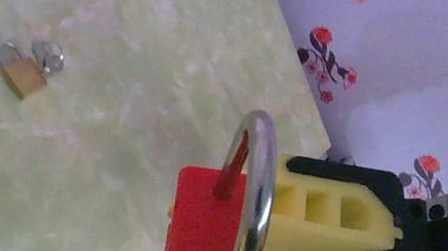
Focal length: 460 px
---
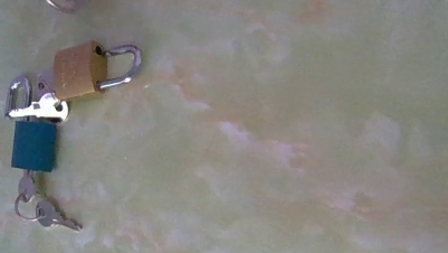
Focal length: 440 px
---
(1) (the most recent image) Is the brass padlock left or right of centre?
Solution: left
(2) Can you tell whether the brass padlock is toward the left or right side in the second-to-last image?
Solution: left
